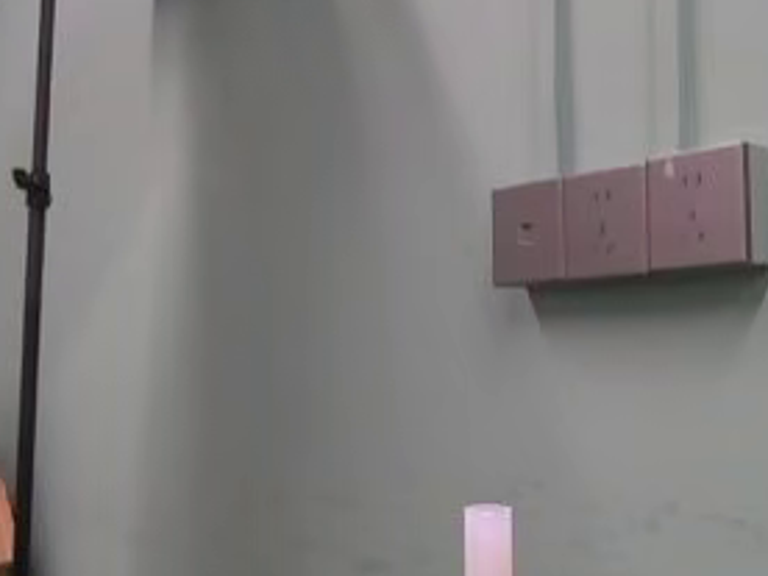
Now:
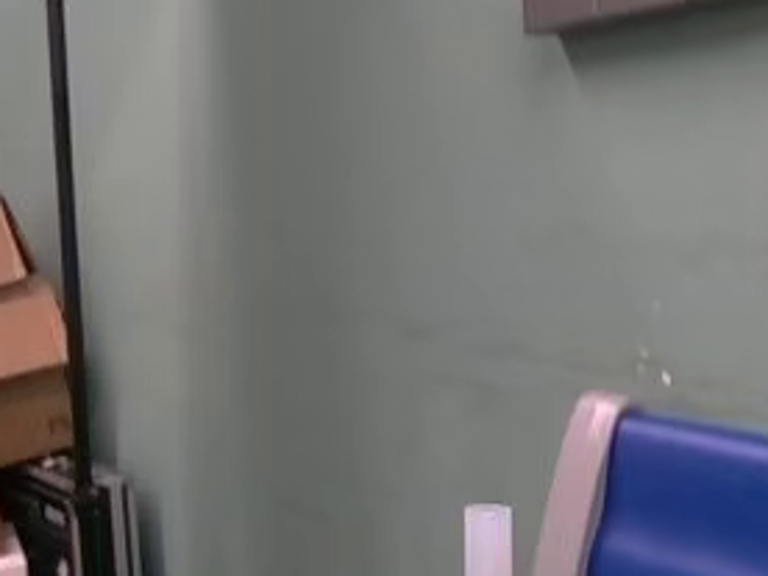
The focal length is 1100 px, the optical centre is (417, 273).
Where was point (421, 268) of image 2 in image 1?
[380, 502]
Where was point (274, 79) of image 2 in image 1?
[246, 297]
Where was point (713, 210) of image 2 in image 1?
[672, 476]
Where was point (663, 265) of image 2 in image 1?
[622, 526]
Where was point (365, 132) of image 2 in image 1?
[333, 360]
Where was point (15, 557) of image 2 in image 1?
out of view
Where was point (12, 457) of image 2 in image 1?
out of view
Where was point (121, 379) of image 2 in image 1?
out of view
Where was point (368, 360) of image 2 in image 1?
out of view
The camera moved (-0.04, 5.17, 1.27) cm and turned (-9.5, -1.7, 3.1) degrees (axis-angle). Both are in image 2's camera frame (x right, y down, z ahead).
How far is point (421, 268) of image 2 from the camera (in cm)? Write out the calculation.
In image 1: (380, 502)
Lens distortion: small
Without the rotation = (380, 502) rotated by (9.5, 1.7, -3.1) degrees = (420, 317)
Disparity in y = 317 - 268 = 49 px
Pixels from centre = 317 - 273 = 44 px
Depth = (focal length × move down - pixels from centre × move ahead) / disparity = (1100 × 5.17 - 44 × 1.27) / 49 = (5687 - 55.88) / 49 = 5631.12 / 49 = 114.9 cm
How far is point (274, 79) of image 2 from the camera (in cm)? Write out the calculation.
In image 1: (246, 297)
Lens distortion: small
Without the rotation = (246, 297) rotated by (9.5, 1.7, -3.1) degrees = (274, 122)
Disparity in y = 122 - 79 = 43 px
Pixels from centre = 122 - 273 = -151 px
Depth = (focal length × move down - pixels from centre × move ahead) / disparity = (1100 × 5.17 - (-151) × 1.27) / 43 = (5687 - (-191.77)) / 43 = 5878.77 / 43 = 136.7 cm
